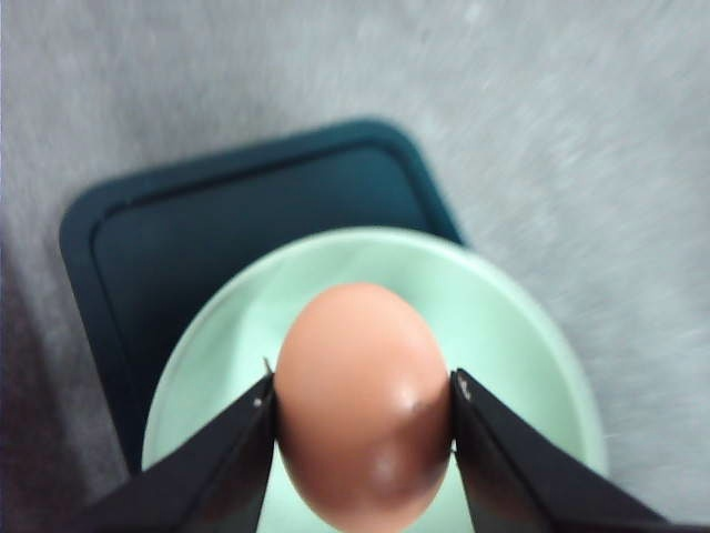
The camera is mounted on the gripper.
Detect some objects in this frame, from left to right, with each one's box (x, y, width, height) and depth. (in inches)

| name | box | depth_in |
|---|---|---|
| dark blue tray | [60, 122, 402, 350] | 8.3 |
| light green bowl | [142, 228, 465, 305] | 7.4 |

